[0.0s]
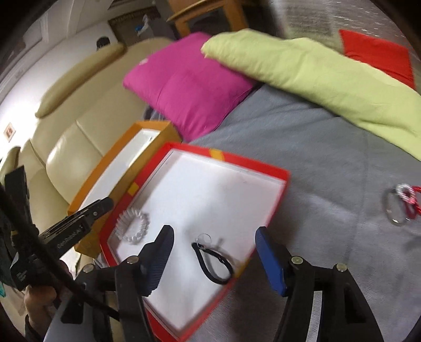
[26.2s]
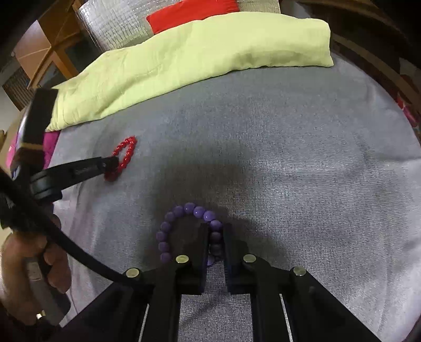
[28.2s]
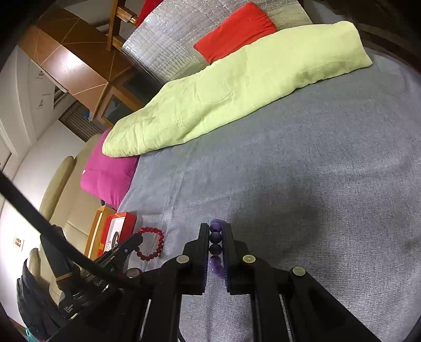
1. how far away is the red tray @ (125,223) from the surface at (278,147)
38.1 cm
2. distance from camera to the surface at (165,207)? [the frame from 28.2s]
32.5 cm
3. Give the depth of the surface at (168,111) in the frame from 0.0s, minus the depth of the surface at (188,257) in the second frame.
27.2 cm
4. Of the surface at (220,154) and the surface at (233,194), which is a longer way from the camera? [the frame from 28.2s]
the surface at (220,154)
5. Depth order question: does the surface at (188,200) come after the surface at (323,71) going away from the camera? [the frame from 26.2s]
no
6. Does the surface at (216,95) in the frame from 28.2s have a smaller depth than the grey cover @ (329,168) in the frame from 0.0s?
no
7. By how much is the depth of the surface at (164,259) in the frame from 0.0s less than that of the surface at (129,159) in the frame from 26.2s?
9.3 cm
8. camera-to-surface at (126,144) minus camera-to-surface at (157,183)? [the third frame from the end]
11.7 cm
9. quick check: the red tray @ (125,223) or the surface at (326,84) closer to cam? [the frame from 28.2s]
the surface at (326,84)
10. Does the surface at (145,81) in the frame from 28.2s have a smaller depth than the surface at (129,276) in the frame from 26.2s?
no
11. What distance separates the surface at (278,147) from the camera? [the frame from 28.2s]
20.8 cm
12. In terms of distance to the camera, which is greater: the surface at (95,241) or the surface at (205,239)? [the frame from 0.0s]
the surface at (95,241)
